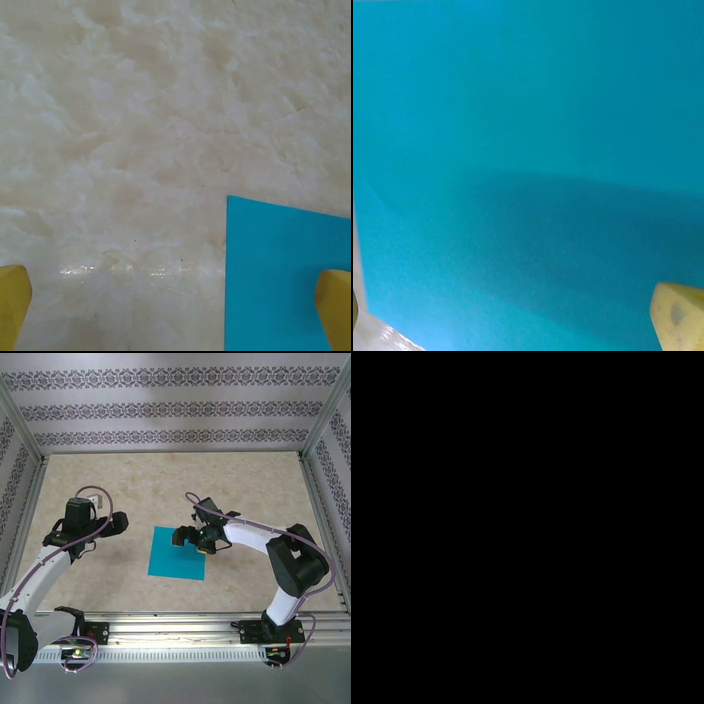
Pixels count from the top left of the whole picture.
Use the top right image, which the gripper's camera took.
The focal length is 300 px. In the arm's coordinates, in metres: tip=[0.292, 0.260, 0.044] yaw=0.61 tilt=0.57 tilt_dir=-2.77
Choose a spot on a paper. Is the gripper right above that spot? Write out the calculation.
Paper: at (541, 151)
Spot straight below the gripper: (549, 249)
Gap right in the picture ~ -0.006 m
Gap up in the picture ~ 0.039 m
Picture right, in the arm's axes = (cos(yaw), sin(yaw)) = (cos(0.61), sin(0.61)) = (0.820, 0.573)
Picture up, in the arm's axes = (-sin(yaw), cos(yaw)) = (-0.573, 0.820)
Move = gap right * picture right + gap up * picture up = -0.006 * (0.820, 0.573) + 0.039 * (-0.573, 0.820) = (-0.027, 0.029) m
New position = tip + move = (0.292, 0.260) + (-0.027, 0.029) = (0.265, 0.289) m
Length of the move = sqrt((-0.027)**2 + 0.029**2) = 0.040 m
Lined up (within 0.02 m)? 0.040 >= 0.02, so no
